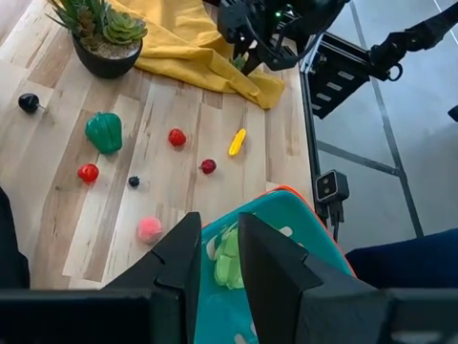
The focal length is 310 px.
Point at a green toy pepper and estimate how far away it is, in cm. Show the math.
Pixel: (104, 125)
Edge pixels: (103, 113), (103, 153)
Size in pixels = 153 − 113 = 40 px
Physical size ≈ 5.3 cm
Depth = focal length × physical size ÷ size in pixels = 310 × 5.3 ÷ 40 = 41.1 cm
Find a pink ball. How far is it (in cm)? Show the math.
Pixel: (149, 227)
Edge pixels: (149, 217), (149, 244)
Size in pixels = 244 − 217 = 27 px
Physical size ≈ 3.3 cm
Depth = focal length × physical size ÷ size in pixels = 310 × 3.3 ÷ 27 = 37.9 cm
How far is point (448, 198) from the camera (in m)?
2.244
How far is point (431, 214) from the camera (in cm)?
208.0
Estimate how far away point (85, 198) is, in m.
0.392
